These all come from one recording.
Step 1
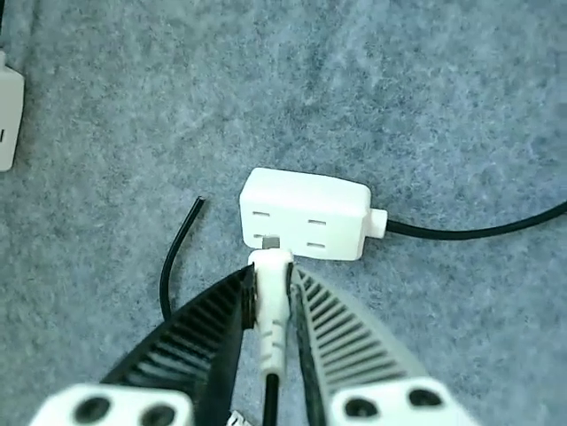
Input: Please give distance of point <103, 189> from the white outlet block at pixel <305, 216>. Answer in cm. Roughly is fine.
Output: About 11 centimeters
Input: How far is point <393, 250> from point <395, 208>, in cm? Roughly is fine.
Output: About 2 centimeters
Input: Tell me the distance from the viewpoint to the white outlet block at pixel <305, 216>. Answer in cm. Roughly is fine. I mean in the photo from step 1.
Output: About 14 centimeters
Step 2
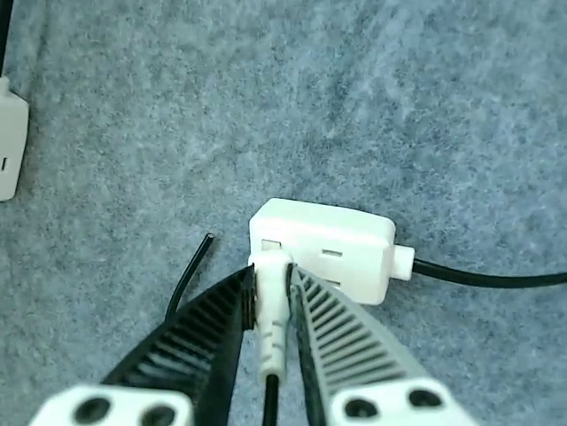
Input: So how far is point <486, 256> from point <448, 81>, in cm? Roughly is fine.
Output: About 6 centimeters
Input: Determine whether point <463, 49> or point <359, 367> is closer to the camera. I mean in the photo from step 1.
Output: Point <359, 367>
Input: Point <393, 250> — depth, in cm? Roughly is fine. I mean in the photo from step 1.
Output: About 17 centimeters
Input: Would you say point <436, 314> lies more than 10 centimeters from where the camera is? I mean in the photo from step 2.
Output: Yes
